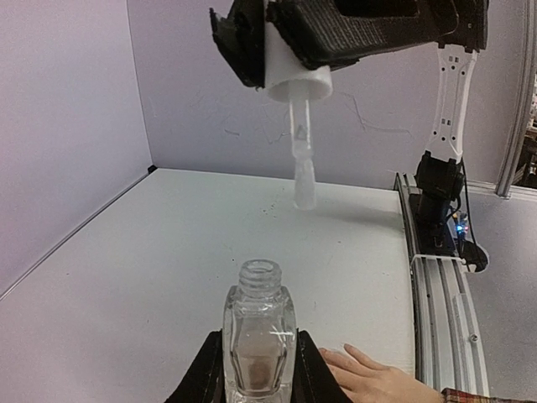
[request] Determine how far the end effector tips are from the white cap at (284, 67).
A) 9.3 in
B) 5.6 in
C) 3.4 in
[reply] C
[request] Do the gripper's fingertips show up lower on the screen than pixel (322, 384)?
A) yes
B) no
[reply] B
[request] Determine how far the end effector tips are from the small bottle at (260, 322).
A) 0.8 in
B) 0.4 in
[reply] A
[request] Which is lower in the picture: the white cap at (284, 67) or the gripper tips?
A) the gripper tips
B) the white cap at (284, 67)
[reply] A
